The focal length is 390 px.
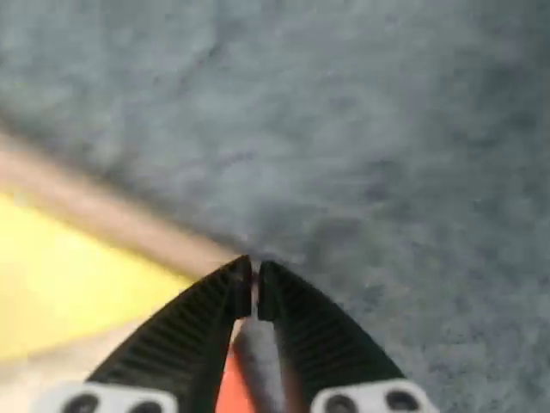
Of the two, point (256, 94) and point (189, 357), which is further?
point (256, 94)

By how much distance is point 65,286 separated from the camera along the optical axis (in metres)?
0.128

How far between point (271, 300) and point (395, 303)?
4.8 centimetres

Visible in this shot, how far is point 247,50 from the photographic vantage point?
11.6 cm

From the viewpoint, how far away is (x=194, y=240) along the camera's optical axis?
12.7 centimetres

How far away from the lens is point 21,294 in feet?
0.425

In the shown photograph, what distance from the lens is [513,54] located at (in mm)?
116

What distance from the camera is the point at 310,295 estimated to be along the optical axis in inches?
4.26

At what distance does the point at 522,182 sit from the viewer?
0.405 feet

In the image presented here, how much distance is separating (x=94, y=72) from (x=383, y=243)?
10.5cm

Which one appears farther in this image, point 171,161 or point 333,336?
point 171,161

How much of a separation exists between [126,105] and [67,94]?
18 mm

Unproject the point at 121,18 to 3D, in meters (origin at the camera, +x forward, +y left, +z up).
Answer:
(0.114, 0.043, 0.054)

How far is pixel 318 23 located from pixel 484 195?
74mm

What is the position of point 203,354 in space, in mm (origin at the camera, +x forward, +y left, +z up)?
(86, 15, -34)

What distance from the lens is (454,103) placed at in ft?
0.389

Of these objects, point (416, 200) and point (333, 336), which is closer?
point (333, 336)

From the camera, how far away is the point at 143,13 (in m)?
0.114

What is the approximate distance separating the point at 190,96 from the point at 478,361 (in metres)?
0.132

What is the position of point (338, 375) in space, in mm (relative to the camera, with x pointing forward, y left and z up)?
(82, -14, -36)

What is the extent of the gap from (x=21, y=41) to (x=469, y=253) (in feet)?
0.506
